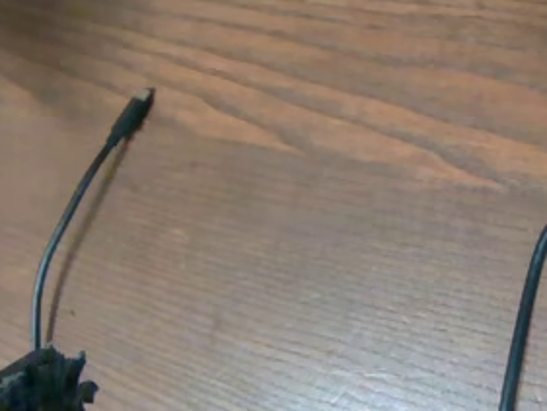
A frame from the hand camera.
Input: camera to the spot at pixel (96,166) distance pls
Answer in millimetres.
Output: 365 mm
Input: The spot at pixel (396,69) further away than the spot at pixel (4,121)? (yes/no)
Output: No
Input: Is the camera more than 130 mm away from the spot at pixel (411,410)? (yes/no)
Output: Yes
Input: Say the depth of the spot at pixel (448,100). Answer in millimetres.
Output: 280 mm
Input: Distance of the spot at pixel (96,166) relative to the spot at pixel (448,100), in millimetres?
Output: 197 mm
